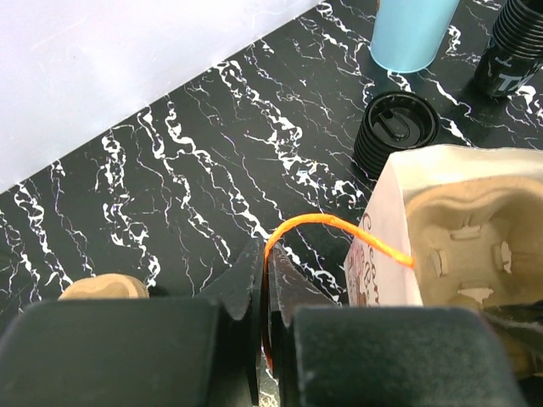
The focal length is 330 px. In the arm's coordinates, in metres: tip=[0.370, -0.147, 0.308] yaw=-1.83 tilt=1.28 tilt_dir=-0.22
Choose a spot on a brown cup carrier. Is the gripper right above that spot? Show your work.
Brown cup carrier: at (476, 231)
Spot straight below the gripper: (299, 314)
Gap right in the picture ≈ 0.136 m
Gap up in the picture ≈ 0.037 m
Picture right, in the arm's axes = (cos(yaw), sin(yaw)) = (cos(-1.83), sin(-1.83)) = (-0.256, -0.967)
Picture up, in the arm's axes = (-sin(yaw), cos(yaw)) = (0.967, -0.256)
Move = gap right × picture right + gap up × picture up = 0.136 × (-0.256, -0.967) + 0.037 × (0.967, -0.256) = (0.001, -0.141) m
Goal = tip + move = (0.370, -0.147) + (0.001, -0.141) = (0.371, -0.288) m
Length of the move = √(0.001² + (-0.141)²) = 0.141 m
Lined up (within 0.02 m)? 0.141 ≥ 0.02, so no
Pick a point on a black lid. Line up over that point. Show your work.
Black lid: at (400, 122)
Spot straight below the gripper: (299, 314)
Gap right in the picture ≈ 0.136 m
Gap up in the picture ≈ 0.224 m
Picture right, in the arm's axes = (cos(yaw), sin(yaw)) = (cos(-1.83), sin(-1.83)) = (-0.256, -0.967)
Picture up, in the arm's axes = (-sin(yaw), cos(yaw)) = (0.967, -0.256)
Move = gap right × picture right + gap up × picture up = 0.136 × (-0.256, -0.967) + 0.224 × (0.967, -0.256) = (0.182, -0.189) m
Goal = tip + move = (0.370, -0.147) + (0.182, -0.189) = (0.552, -0.336) m
Length of the move = √(0.182² + (-0.189)²) = 0.262 m
Lined up already (within 0.02 m)? 0.262 ≥ 0.02, so no
